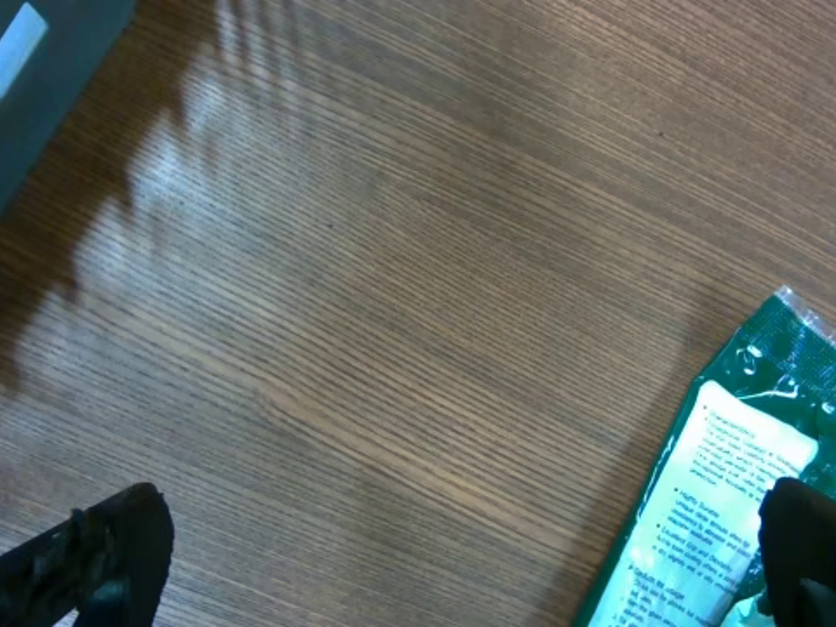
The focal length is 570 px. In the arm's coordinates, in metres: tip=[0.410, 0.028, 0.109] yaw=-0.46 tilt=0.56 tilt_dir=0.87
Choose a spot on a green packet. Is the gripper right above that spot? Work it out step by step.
Green packet: pixel (796, 410)
Where the gripper would land: (418, 430)
Offset right in the image ≈ 0.153 m
Offset up in the image ≈ 0.007 m
Image right, in the arm's axes = (cos(yaw), sin(yaw)) = (cos(-0.46), sin(-0.46)) = (0.896, -0.444)
Image up, in the arm's axes = (-sin(yaw), cos(yaw)) = (0.444, 0.896)
Move = offset right · image right + offset up · image up = 0.153 · (0.896, -0.444) + 0.007 · (0.444, 0.896) = (0.140, -0.062) m
Target = tip + move = (0.410, 0.028) + (0.140, -0.062) = (0.550, -0.034) m
Length of the move = √(0.140² + (-0.062)²) = 0.153 m
Lined up (within 0.02 m)? 0.153 ≥ 0.02, so no
